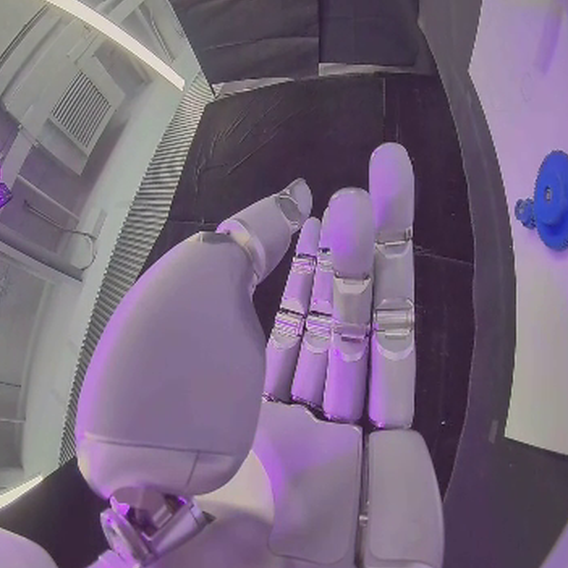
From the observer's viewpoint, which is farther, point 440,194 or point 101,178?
point 101,178

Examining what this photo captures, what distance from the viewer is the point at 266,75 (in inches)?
37.62

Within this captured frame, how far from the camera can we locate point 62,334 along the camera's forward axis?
3.352 ft

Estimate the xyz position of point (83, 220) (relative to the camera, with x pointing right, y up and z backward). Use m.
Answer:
(-1.535, 0.389, -1.197)

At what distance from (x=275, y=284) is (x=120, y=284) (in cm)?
108.0

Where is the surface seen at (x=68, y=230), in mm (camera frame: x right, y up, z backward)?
(-1669, 330, -1151)

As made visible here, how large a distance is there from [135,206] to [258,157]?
981 mm

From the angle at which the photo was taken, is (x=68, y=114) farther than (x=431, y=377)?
Yes

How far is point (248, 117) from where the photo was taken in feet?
3.252

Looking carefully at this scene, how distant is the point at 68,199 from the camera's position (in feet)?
3.636

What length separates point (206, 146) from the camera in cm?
104.2

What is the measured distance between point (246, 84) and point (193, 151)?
0.446 m

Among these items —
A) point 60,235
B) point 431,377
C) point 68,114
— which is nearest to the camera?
point 431,377

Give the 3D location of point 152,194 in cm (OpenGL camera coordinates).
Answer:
(-85.1, 47.3, -122.0)

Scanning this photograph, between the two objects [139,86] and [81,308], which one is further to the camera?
[139,86]

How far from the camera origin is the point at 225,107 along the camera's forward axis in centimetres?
106.4

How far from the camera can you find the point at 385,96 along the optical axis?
806 millimetres

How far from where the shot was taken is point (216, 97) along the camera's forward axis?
43.99 inches

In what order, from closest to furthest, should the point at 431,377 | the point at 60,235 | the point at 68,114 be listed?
the point at 431,377, the point at 68,114, the point at 60,235

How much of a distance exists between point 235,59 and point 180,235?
0.808 metres

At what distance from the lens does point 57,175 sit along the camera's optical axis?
0.972 metres

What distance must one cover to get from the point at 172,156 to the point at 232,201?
29.03 inches

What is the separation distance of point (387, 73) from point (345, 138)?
1.356 ft
